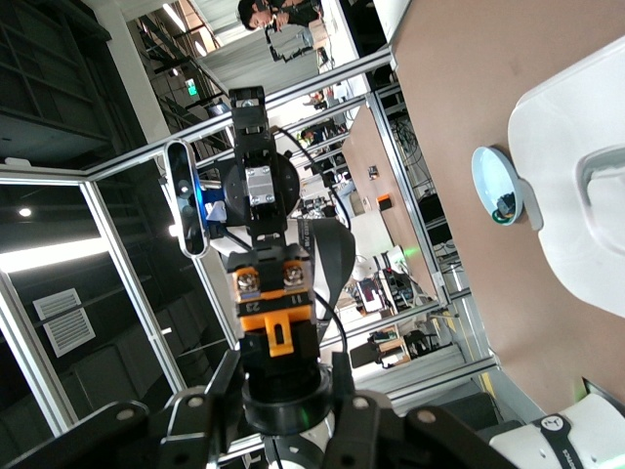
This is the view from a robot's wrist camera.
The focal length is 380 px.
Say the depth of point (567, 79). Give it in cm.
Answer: 32.0
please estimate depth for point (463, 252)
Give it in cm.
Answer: 130.4
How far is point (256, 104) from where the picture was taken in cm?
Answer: 19.7
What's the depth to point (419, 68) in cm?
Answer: 108.3
